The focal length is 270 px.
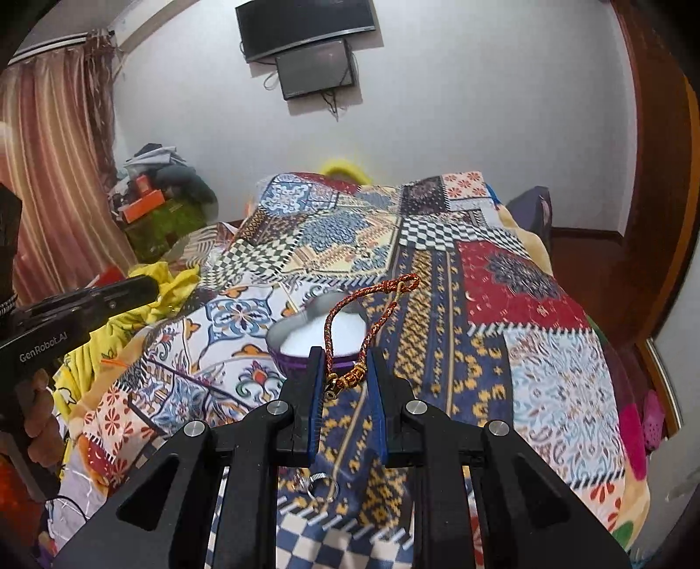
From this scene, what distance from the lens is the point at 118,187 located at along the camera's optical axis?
4.520ft

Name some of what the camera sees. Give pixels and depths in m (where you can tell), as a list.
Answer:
- red-and-gold braided bracelet (371, 302)
- purple heart-shaped box (315, 337): 0.251 m

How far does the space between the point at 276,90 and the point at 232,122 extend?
34.9 cm

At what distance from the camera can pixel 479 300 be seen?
10.55 inches

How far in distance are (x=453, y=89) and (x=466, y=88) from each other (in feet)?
0.251

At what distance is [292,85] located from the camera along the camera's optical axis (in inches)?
43.78

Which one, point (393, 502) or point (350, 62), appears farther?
point (350, 62)

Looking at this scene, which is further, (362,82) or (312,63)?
(362,82)

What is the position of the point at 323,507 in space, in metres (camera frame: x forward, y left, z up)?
(0.133, 0.012, -0.141)

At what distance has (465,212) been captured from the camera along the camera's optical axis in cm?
64.8

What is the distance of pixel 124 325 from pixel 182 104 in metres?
1.599

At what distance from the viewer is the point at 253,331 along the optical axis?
0.954 feet

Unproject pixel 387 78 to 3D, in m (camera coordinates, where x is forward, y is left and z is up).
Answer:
(1.072, -0.241, 1.092)

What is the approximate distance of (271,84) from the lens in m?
1.172

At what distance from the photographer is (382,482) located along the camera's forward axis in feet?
0.477

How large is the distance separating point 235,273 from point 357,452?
15.99 inches

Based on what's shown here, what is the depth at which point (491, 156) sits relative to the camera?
3.984 feet

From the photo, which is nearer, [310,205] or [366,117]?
[310,205]
